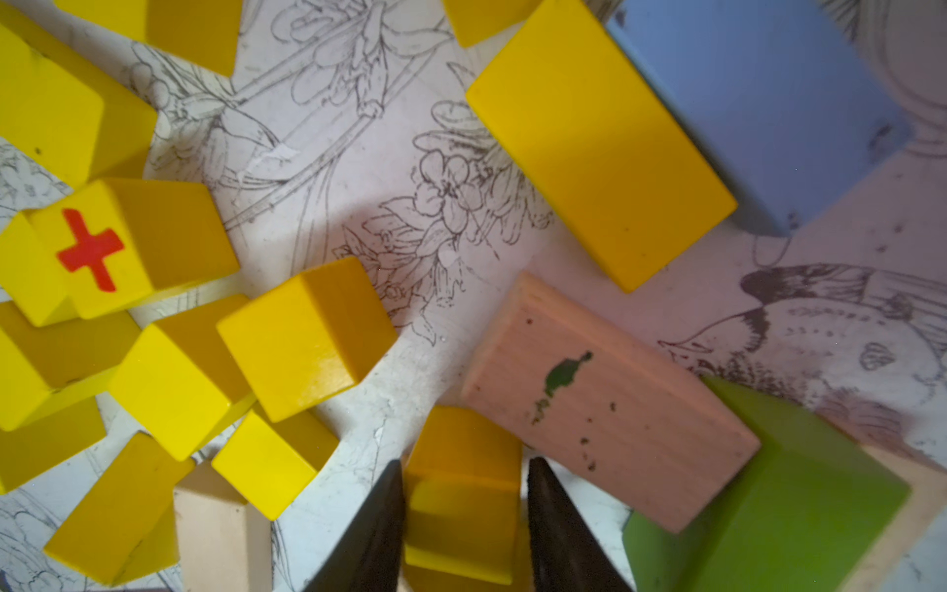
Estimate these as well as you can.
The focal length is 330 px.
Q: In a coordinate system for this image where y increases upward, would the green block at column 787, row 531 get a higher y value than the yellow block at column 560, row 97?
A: no
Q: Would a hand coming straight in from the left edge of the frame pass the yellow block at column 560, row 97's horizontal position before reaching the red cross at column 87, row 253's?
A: no
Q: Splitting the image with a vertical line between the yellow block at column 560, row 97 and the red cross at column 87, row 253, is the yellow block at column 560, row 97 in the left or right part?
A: right
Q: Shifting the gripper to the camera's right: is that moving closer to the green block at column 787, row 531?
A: yes
